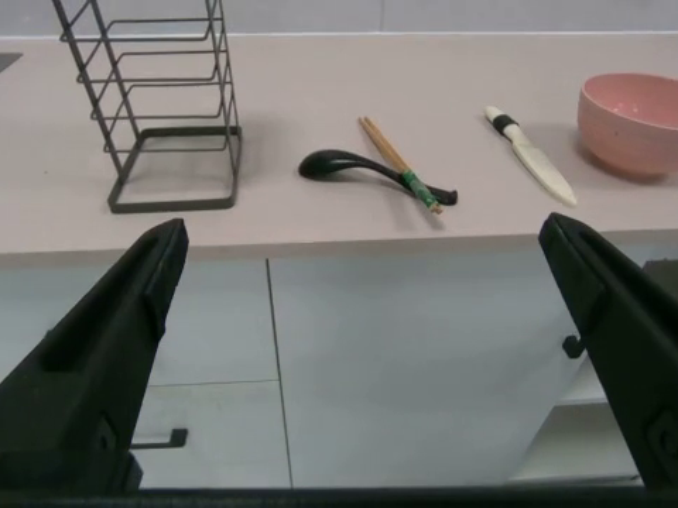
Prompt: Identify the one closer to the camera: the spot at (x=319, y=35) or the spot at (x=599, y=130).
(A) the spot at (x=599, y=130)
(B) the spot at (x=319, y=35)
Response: A

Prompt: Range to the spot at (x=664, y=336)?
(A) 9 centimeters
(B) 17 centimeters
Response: A

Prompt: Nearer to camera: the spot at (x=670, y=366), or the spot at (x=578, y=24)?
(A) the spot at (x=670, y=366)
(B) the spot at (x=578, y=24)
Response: A

